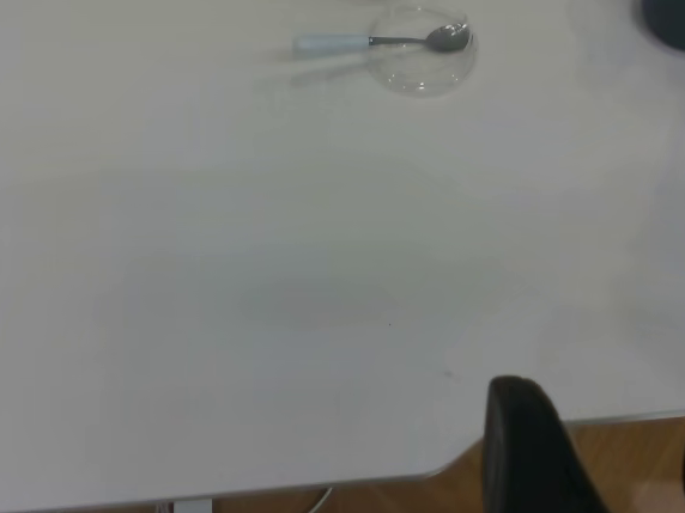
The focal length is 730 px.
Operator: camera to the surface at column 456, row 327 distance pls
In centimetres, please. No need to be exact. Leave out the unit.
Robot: 49
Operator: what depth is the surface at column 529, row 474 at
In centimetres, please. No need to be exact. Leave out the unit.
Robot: 9
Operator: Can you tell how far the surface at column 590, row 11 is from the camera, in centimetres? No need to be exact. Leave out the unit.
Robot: 60
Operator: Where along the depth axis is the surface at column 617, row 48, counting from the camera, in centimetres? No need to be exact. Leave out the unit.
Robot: 59
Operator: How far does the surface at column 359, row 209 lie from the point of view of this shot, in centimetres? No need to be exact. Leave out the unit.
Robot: 53
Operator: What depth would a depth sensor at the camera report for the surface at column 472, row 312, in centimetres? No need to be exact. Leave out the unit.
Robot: 49
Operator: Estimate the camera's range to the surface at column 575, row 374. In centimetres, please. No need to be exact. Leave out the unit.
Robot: 48
